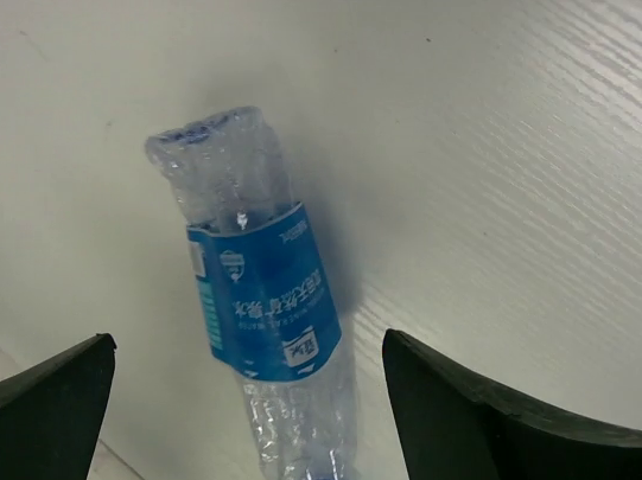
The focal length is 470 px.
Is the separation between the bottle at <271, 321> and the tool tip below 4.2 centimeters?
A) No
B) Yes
B
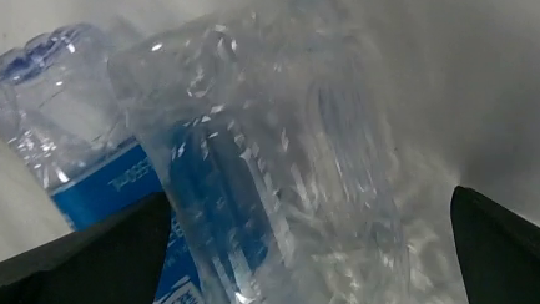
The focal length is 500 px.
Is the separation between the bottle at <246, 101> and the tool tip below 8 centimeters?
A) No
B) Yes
B
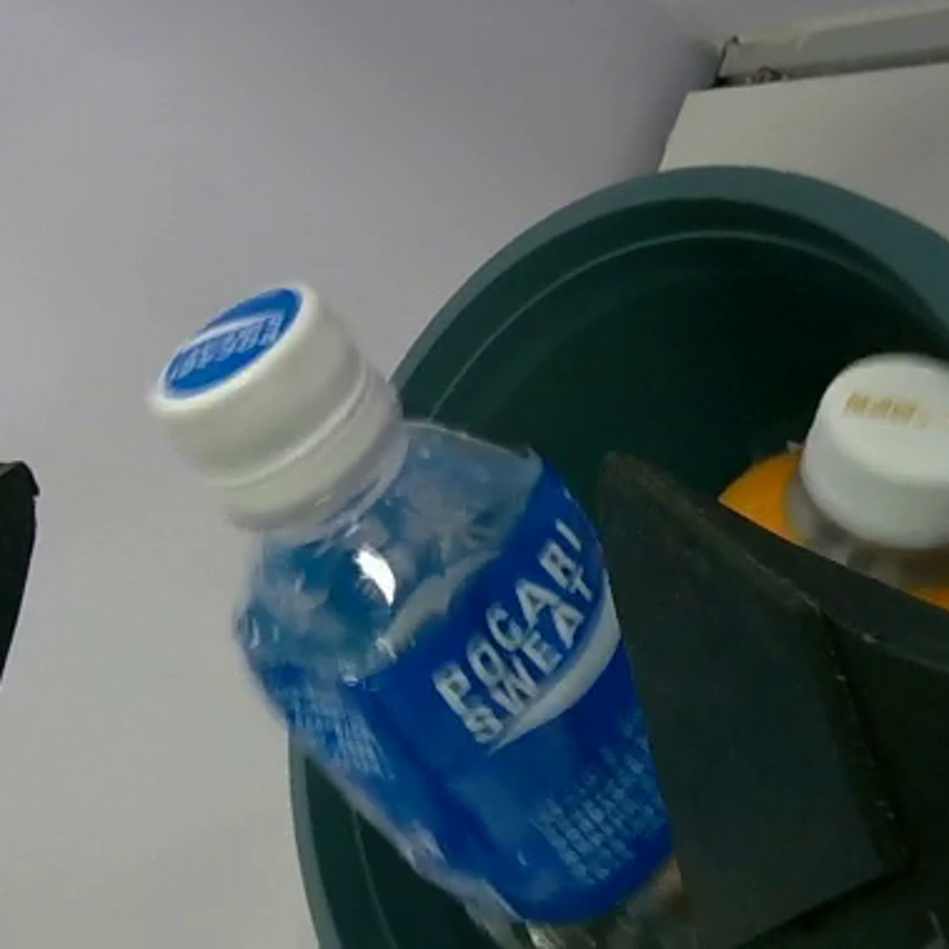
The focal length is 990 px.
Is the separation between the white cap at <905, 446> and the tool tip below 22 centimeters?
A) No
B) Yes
B
